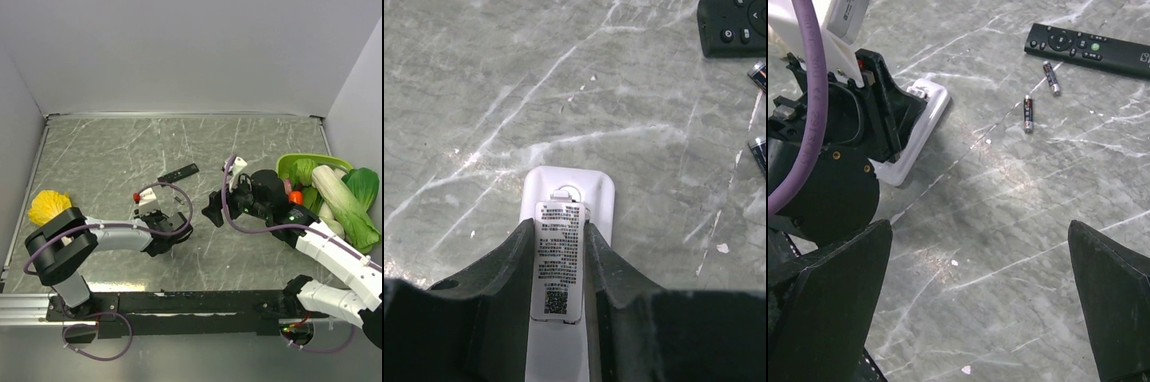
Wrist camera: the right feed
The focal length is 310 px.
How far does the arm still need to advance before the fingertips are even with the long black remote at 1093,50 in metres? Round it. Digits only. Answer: 0.27
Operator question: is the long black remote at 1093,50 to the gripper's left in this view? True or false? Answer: false
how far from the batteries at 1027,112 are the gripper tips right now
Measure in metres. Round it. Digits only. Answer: 0.24
